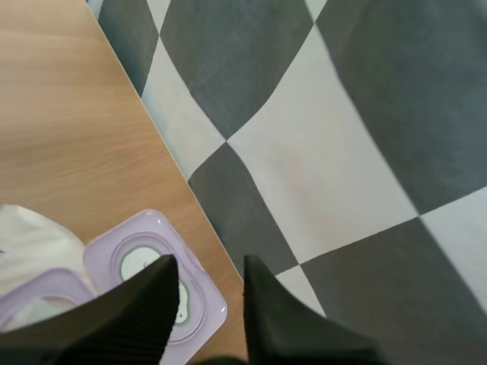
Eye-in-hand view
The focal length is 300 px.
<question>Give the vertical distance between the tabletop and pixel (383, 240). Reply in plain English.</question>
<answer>Pixel (383, 240) is 19.8 cm above the tabletop.</answer>
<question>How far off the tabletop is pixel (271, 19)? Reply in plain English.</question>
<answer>Measured up from the tabletop, pixel (271, 19) is at 20.9 cm.</answer>
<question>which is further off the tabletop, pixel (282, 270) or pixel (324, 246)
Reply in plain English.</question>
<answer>Of pixel (282, 270) and pixel (324, 246), pixel (324, 246) is higher.</answer>
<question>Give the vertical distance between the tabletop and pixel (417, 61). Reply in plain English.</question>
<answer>Measured up from the tabletop, pixel (417, 61) is at 27.6 cm.</answer>
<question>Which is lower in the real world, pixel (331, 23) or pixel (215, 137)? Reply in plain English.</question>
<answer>The one that's lower is pixel (215, 137).</answer>
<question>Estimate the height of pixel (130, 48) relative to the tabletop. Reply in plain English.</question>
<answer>Relative to the tabletop, the height of pixel (130, 48) is 2.0 cm.</answer>
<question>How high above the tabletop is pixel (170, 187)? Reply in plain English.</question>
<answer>Relative to the tabletop, the height of pixel (170, 187) is 0.0 cm.</answer>
